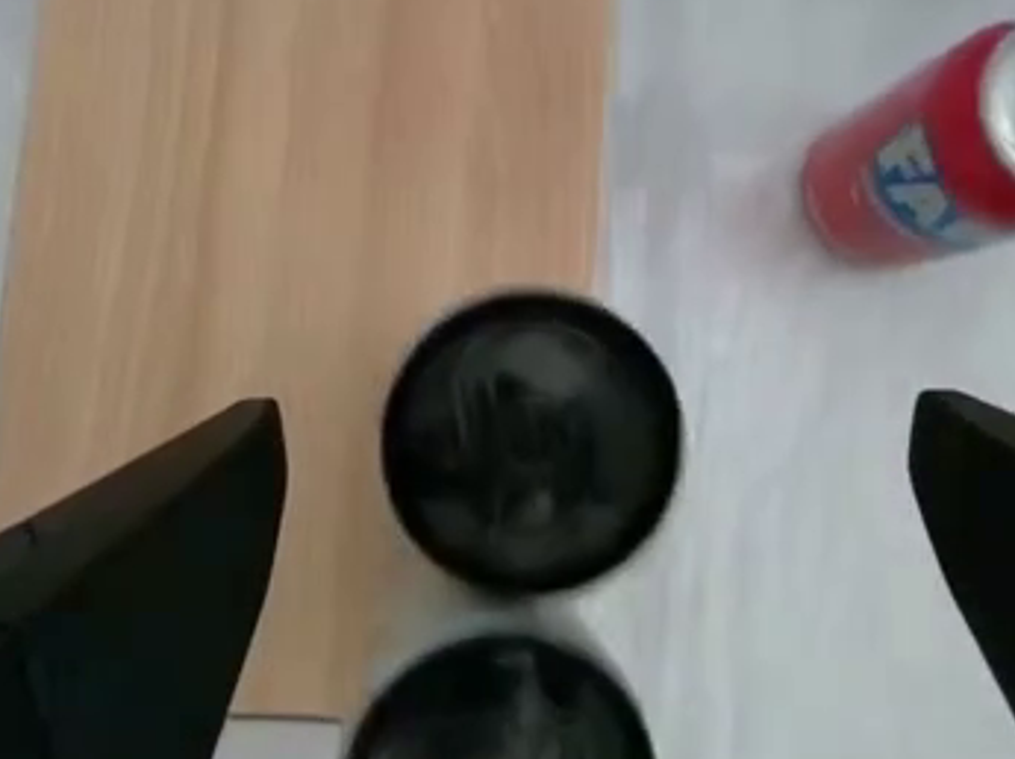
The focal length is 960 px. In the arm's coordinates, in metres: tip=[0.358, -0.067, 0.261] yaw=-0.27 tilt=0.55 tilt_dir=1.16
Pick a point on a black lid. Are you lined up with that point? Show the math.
Black lid: at (531, 410)
Where the gripper would land: (543, 461)
Gap right in the image ≈ -0.002 m
Gap up in the image ≈ 0.009 m
Image right, in the arm's axes = (cos(yaw), sin(yaw)) = (cos(-0.27), sin(-0.27)) = (0.964, -0.267)
Image up, in the arm's axes = (-sin(yaw), cos(yaw)) = (0.267, 0.964)
Move = gap right * image right + gap up * image up = -0.002 * (0.964, -0.267) + 0.009 * (0.267, 0.964) = (0.000, 0.009) m
Goal = tip + move = (0.358, -0.067) + (0.000, 0.009) = (0.358, -0.058) m
Distance to move = sqrt(0.000^2 + 0.009^2) = 0.009 m
Lined up (within 0.02 m)? 0.009 < 0.02, so yes
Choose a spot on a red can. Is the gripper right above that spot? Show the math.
Red can: at (995, 148)
Where the gripper would land: (543, 461)
Gap right in the image ≈ 0.138 m
Gap up in the image ≈ 0.089 m
Image right, in the arm's axes = (cos(yaw), sin(yaw)) = (cos(-0.27), sin(-0.27)) = (0.964, -0.267)
Image up, in the arm's axes = (-sin(yaw), cos(yaw)) = (0.267, 0.964)
Move = gap right * image right + gap up * image up = 0.138 * (0.964, -0.267) + 0.089 * (0.267, 0.964) = (0.157, 0.049) m
Goal = tip + move = (0.358, -0.067) + (0.157, 0.049) = (0.515, -0.018) m
Distance to move = sqrt(0.157^2 + 0.049^2) = 0.164 m
Lined up (within 0.02 m)? 0.164 >= 0.02, so no
